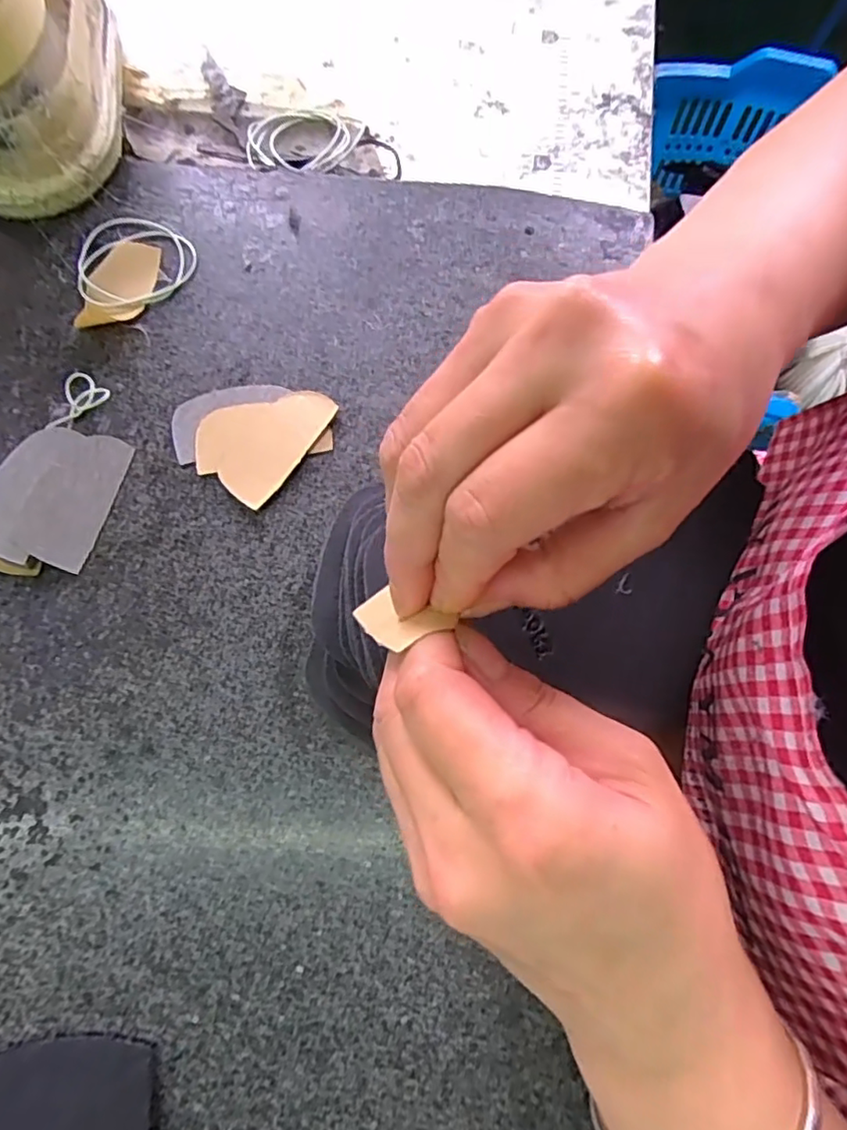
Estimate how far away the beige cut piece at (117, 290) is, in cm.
32.8
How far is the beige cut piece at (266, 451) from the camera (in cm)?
31.2
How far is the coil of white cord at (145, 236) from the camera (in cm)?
33.5
